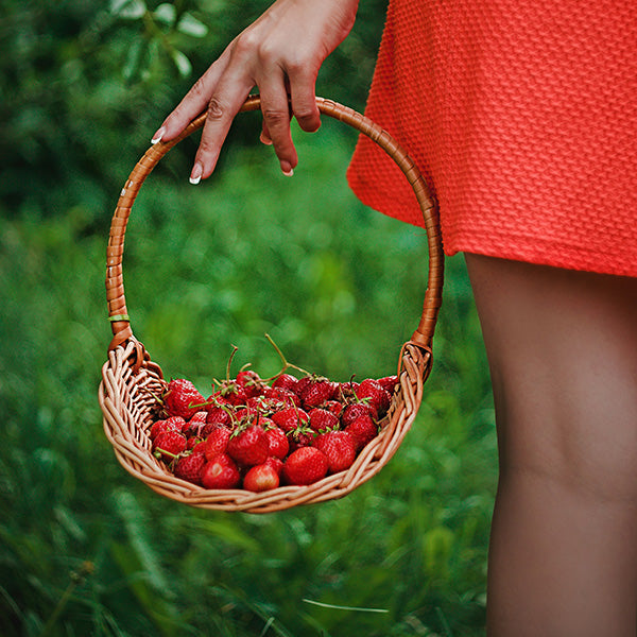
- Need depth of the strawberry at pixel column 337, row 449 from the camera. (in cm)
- From the lens, the strawberry at pixel column 337, row 449 is about 83.8cm away.
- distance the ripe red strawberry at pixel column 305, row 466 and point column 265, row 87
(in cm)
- The Euclidean distance from the ripe red strawberry at pixel column 305, row 466 to point column 265, row 87 measures 26.8cm.
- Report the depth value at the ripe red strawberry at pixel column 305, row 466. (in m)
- The estimated depth of the ripe red strawberry at pixel column 305, row 466 from the camera is 0.827m.
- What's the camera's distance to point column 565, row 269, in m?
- Point column 565, row 269 has a depth from the camera of 0.715m.
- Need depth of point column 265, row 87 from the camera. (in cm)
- In camera coordinates, point column 265, row 87 has a depth of 79.0cm.
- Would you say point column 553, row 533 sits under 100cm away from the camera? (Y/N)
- Y
